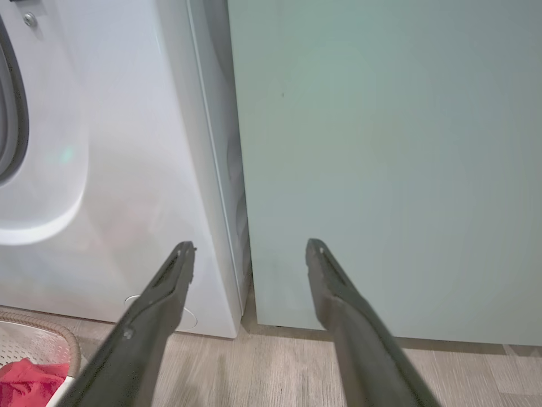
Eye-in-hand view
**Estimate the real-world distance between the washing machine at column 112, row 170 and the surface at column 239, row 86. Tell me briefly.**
roughly 0.13 meters

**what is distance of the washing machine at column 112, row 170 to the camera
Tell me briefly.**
0.22 meters from the camera.

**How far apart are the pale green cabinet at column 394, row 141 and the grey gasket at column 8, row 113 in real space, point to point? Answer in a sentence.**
My estimate is 0.32 meters.

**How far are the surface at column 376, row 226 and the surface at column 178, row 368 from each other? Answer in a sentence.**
I'd say 0.39 meters.

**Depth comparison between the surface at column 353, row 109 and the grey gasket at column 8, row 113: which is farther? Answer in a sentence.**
The grey gasket at column 8, row 113 is further away.

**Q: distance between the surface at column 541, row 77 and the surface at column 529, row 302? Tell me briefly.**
~0.27 meters

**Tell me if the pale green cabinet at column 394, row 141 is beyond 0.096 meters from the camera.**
Yes.

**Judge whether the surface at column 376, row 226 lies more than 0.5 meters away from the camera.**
No.

